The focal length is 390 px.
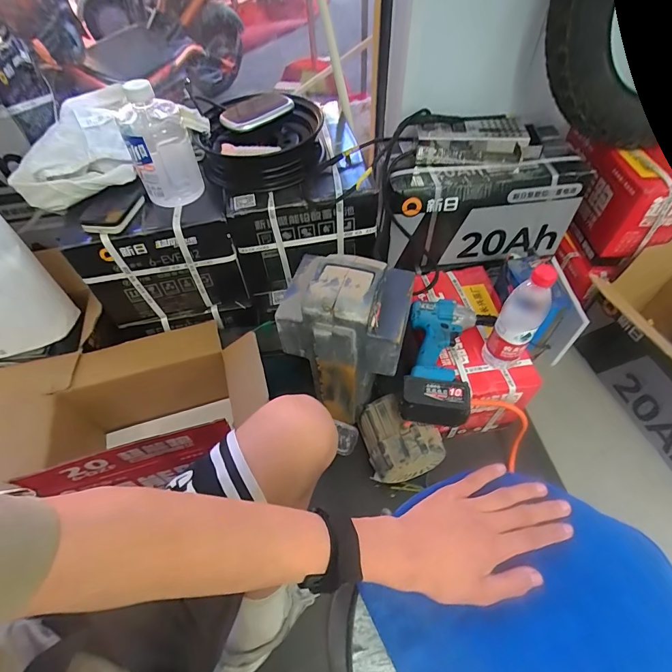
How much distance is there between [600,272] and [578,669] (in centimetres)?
80.4

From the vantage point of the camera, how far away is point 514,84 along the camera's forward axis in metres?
0.866

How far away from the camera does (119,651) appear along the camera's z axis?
13.80 inches

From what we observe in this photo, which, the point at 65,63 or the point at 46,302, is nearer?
the point at 46,302

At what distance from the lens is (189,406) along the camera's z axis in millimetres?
886

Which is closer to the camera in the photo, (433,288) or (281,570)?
(281,570)

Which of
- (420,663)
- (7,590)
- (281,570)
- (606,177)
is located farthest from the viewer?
(606,177)

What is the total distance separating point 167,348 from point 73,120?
1.408 feet

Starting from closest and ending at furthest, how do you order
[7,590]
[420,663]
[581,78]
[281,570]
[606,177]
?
[7,590] → [281,570] → [420,663] → [581,78] → [606,177]

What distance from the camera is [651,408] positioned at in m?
0.823

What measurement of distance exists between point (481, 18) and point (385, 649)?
98.9 cm

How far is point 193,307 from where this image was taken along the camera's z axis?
0.809m

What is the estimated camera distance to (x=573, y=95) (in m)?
0.722

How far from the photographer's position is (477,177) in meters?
0.783

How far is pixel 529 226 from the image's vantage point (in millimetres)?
846

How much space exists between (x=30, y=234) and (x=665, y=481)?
1.387m

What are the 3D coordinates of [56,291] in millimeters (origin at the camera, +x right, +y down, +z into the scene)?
(-527, -84, 737)

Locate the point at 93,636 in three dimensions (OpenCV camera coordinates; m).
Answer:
(-0.216, 0.267, 0.348)

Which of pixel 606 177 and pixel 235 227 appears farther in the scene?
pixel 606 177

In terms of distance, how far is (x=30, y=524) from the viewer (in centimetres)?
18.6

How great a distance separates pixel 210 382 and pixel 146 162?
441 millimetres

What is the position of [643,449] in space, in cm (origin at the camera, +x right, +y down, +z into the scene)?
(66.0, 24.4, 83.9)

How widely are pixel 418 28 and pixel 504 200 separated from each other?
352mm
